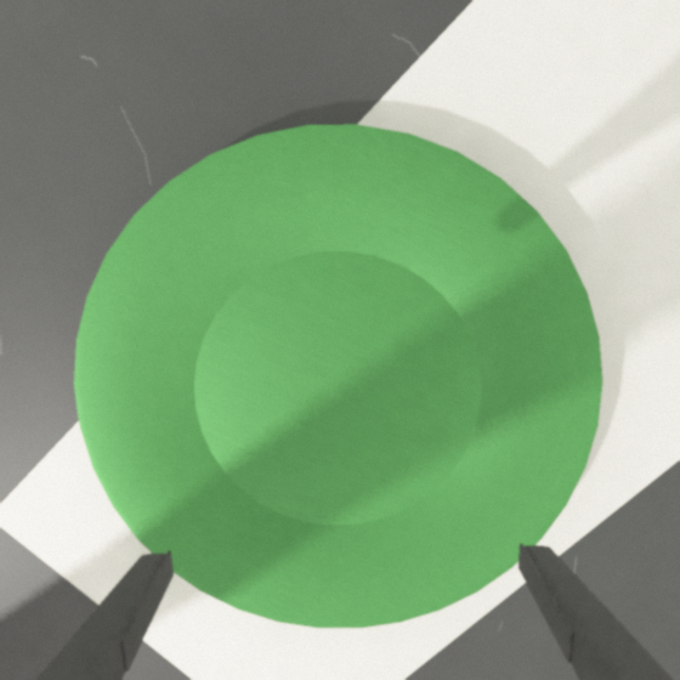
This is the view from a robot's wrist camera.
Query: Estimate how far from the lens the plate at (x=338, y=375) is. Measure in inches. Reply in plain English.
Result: The plate at (x=338, y=375) appears at a camera distance of 9.0 inches.
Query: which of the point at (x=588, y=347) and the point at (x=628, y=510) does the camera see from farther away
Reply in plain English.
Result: From the camera's viewpoint, the farther of the point at (x=588, y=347) and the point at (x=628, y=510) is the point at (x=628, y=510).
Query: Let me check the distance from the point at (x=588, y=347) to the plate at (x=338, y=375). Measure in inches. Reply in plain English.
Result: The direct distance between the point at (x=588, y=347) and the plate at (x=338, y=375) works out to 4.3 inches.
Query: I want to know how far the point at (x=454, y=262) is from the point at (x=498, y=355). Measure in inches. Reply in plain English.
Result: The Euclidean distance from the point at (x=454, y=262) to the point at (x=498, y=355) measures 1.9 inches.
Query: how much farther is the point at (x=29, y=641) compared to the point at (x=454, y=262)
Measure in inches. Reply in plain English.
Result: The extra depth of the point at (x=29, y=641) over the point at (x=454, y=262) is 2.1 inches.
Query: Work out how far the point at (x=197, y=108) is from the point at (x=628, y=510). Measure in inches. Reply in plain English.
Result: The distance from the point at (x=197, y=108) to the point at (x=628, y=510) is 10.9 inches.
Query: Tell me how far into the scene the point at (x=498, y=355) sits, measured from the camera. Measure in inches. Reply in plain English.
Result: The distance from the camera to the point at (x=498, y=355) comes out to 8.7 inches.
